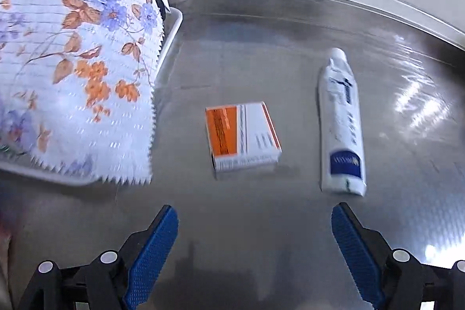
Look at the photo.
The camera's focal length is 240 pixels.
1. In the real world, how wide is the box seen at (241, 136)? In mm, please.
50 mm or so.
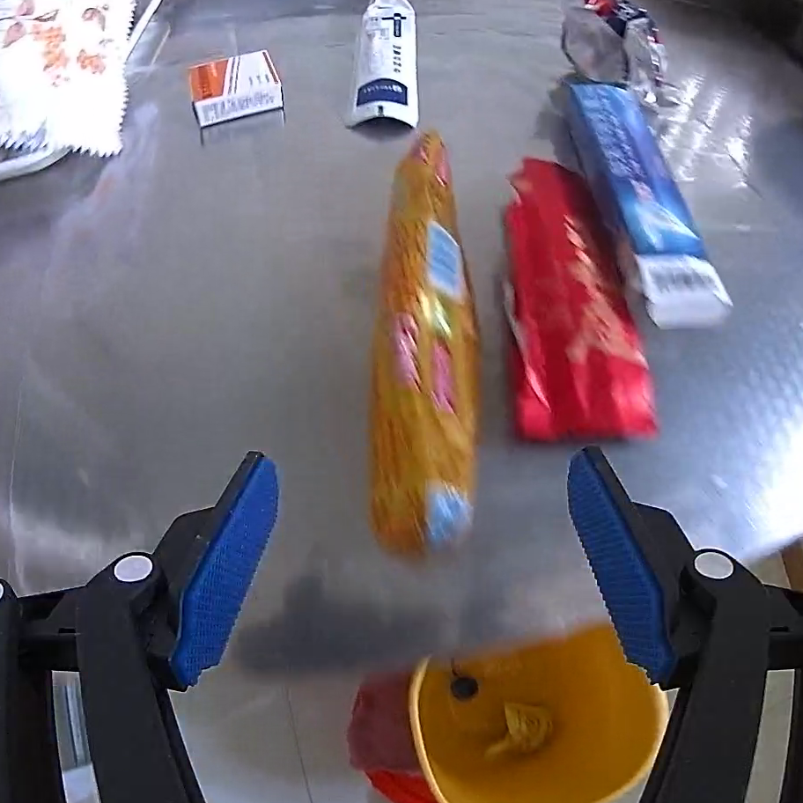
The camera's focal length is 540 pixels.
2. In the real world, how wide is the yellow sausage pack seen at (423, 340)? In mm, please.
39 mm or so.
